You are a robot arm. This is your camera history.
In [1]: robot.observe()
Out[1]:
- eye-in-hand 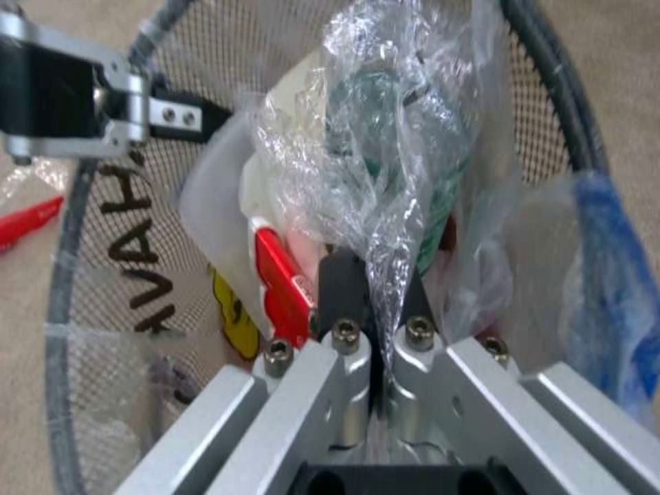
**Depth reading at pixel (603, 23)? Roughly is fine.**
about 79 cm

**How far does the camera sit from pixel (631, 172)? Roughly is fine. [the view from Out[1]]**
about 61 cm

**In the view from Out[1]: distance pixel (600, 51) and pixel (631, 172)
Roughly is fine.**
about 28 cm

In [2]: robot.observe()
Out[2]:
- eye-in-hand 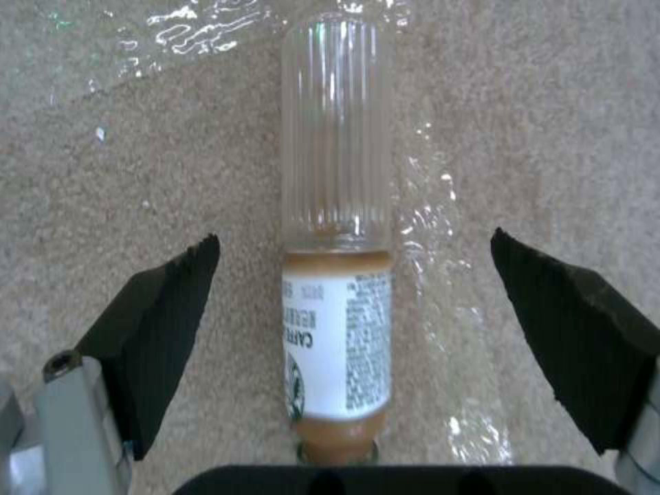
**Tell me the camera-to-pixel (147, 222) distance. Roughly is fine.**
about 17 cm

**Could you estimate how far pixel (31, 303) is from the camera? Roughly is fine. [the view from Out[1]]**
about 59 cm

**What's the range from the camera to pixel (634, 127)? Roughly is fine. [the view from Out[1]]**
about 65 cm

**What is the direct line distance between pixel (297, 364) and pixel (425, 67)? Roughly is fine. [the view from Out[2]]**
about 16 cm

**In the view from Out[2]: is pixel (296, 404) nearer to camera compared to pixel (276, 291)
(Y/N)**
Y

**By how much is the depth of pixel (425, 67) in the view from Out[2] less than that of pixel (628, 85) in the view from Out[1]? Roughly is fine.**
49 cm

